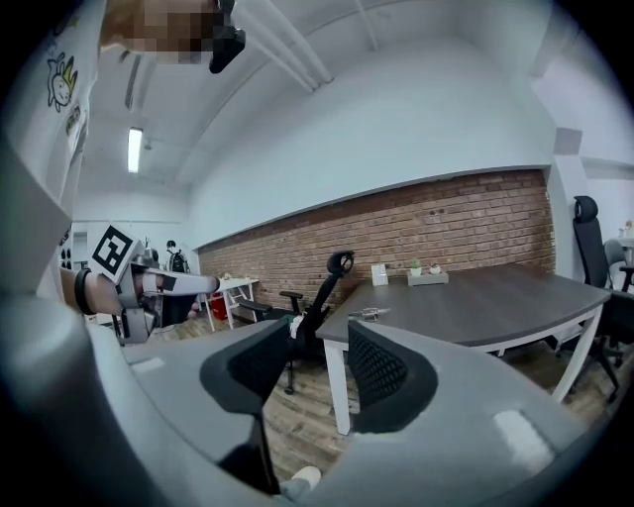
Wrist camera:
**Question:** Nearer to camera: the surface at (427,204), or the surface at (295,236)?
**Answer:** The surface at (427,204)

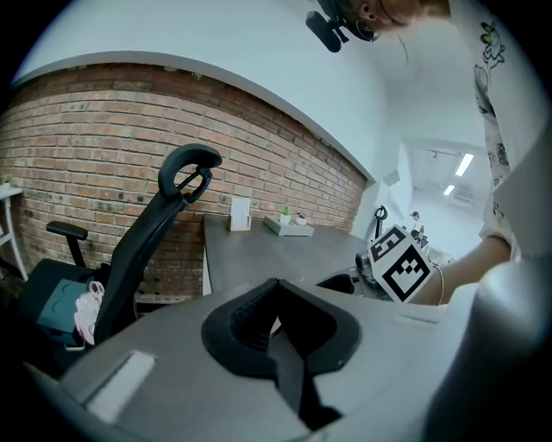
**Question:** Nearer to camera: the surface at (350,132), or the surface at (170,223)?
**Answer:** The surface at (170,223)

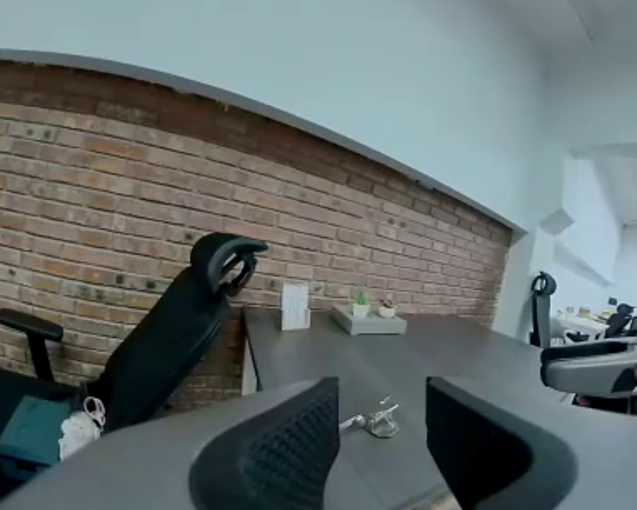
**Question:** Nearer to camera: the surface at (427,49), or the surface at (297,54)?
**Answer:** The surface at (297,54)

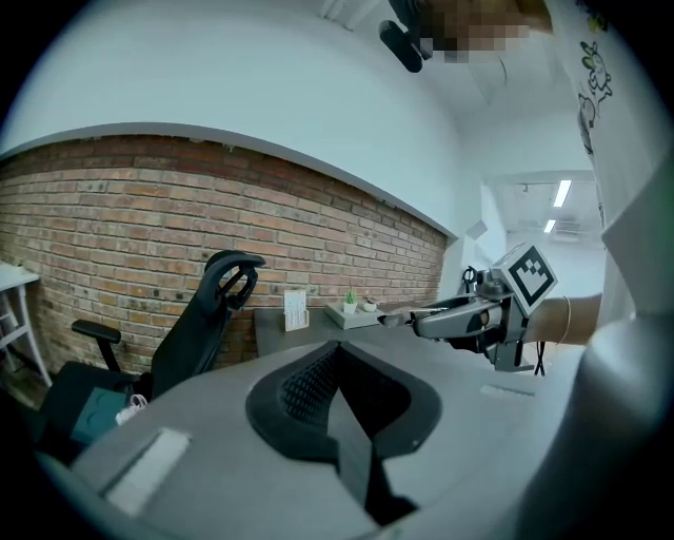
**Question:** Nearer to camera: the surface at (420,274), or the surface at (370,321)?
**Answer:** The surface at (370,321)

